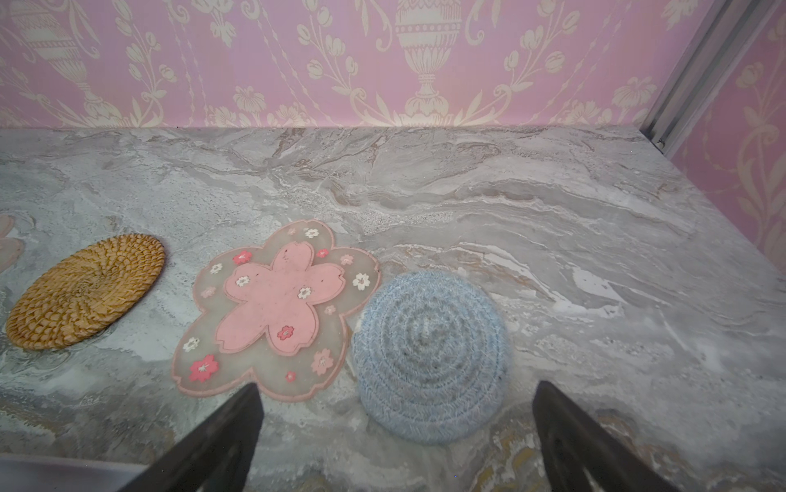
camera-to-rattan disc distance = 23.1 centimeters
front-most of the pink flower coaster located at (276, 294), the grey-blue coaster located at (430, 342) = The grey-blue coaster
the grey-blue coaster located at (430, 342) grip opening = 10.2 centimeters
